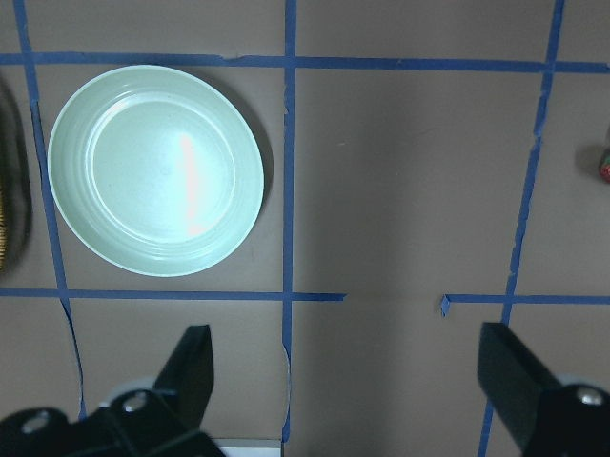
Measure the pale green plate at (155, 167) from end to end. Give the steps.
Actual size ≈ 19.8 cm
Opposite edges: (49, 170), (262, 170)
Size in the image = 262 - 49 = 213 px
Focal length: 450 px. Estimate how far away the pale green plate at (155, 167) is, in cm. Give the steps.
Depth = focal length · actual size / size in the image = 450 · 19.8 / 213 = 41.8 cm
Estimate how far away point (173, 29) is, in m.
0.398
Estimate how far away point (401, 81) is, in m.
0.413
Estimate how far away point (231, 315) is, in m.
0.485
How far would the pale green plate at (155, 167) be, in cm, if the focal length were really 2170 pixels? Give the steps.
Depth = focal length · actual size / size in the image = 2170 · 19.8 / 213 = 201.7 cm
